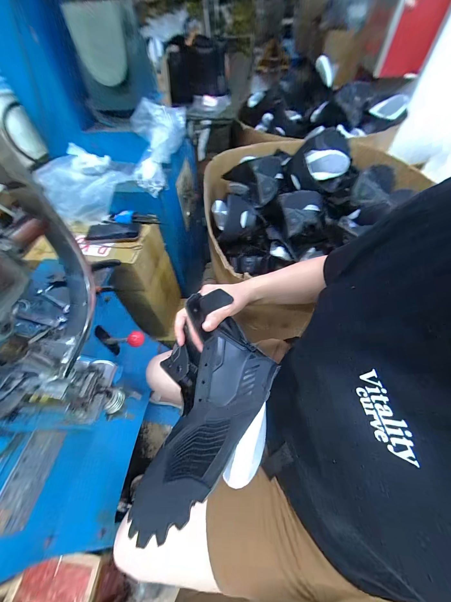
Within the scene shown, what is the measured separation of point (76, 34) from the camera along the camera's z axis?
522 mm

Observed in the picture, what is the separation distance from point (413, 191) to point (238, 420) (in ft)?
3.458

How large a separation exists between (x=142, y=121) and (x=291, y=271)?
622mm

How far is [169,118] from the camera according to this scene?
58.4 cm

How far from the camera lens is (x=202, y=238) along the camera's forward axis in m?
1.093

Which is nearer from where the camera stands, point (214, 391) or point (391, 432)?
point (391, 432)

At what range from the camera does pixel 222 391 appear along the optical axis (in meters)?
0.290

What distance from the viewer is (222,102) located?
0.999 m

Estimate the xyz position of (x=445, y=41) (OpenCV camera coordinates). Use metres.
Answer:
(1.019, -1.201, 1.056)

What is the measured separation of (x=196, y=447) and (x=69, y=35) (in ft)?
2.892

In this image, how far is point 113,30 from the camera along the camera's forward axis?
20.82 inches

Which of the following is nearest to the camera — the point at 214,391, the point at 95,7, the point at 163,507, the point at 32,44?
the point at 163,507

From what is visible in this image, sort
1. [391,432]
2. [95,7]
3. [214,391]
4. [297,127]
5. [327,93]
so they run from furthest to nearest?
[297,127] > [327,93] > [95,7] > [214,391] > [391,432]

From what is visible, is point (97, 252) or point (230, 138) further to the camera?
point (230, 138)

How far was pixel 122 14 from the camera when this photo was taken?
54.6 cm

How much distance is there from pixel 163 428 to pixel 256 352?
83.2 cm

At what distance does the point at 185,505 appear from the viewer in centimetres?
20.5

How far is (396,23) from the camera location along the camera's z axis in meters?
1.171

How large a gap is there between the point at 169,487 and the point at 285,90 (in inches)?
63.69

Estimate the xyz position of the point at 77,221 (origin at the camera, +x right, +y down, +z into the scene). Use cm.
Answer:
(-45.8, -24.4, 70.4)

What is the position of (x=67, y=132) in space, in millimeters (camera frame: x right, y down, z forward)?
(-511, -545, 738)

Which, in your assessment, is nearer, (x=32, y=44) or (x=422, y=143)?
(x=32, y=44)

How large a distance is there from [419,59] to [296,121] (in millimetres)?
868
